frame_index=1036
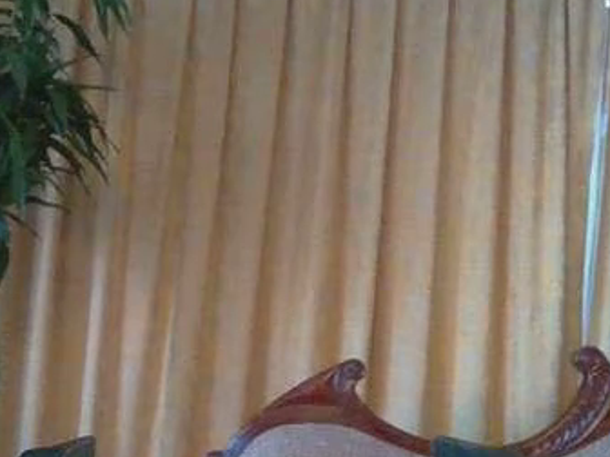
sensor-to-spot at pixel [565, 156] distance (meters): 2.28
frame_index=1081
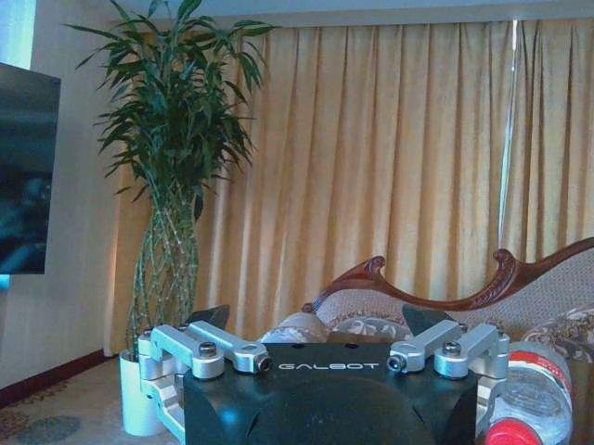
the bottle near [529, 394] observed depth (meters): 0.30
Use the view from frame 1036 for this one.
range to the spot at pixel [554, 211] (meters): 2.26
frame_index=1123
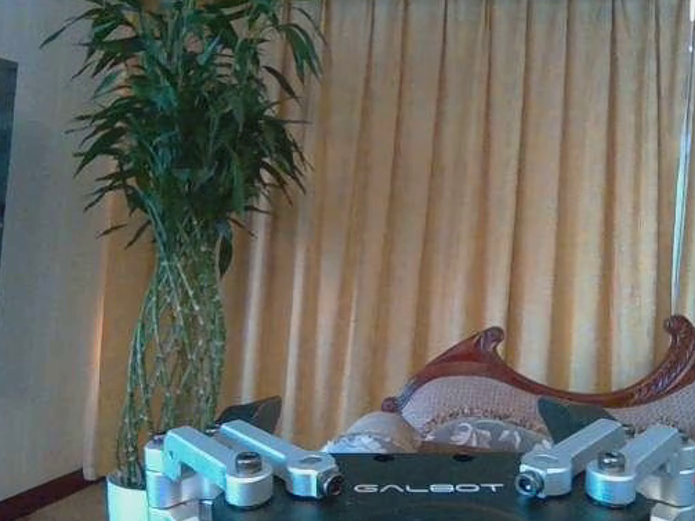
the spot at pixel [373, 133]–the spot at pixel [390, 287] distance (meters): 0.67
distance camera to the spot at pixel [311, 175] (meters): 2.40
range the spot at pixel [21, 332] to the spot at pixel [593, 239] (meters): 2.27
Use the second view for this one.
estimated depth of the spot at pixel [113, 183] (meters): 2.45
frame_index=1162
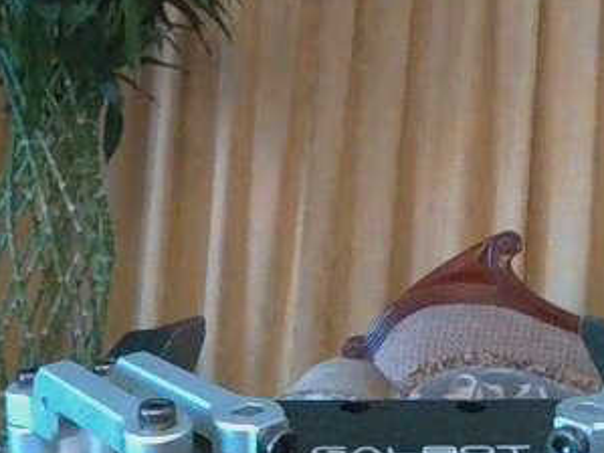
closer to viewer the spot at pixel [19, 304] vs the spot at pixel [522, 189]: spot at pixel [19, 304]
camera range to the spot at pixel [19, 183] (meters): 1.76
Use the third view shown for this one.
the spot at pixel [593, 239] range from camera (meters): 2.11
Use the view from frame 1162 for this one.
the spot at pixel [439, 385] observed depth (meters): 1.48
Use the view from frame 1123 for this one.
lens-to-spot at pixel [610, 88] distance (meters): 2.15
